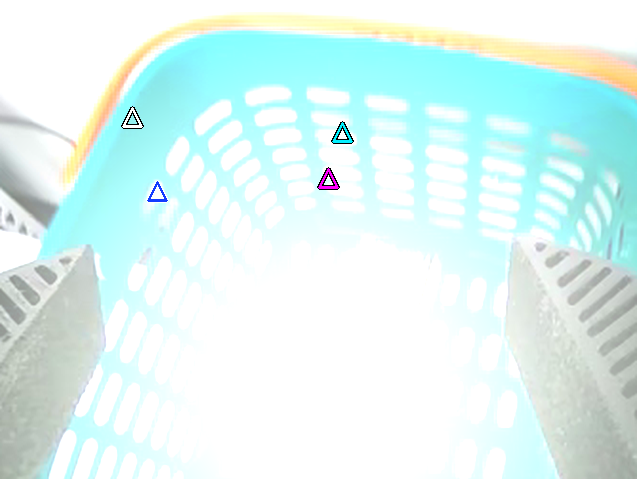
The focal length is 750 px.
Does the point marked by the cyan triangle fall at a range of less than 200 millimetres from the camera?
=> No.
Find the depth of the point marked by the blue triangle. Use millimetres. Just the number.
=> 416
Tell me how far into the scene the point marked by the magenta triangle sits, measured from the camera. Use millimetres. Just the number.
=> 509
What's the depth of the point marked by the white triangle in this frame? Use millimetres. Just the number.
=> 385
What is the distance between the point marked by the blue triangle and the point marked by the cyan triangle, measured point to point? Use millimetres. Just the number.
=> 121
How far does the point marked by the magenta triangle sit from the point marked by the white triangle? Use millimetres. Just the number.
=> 161
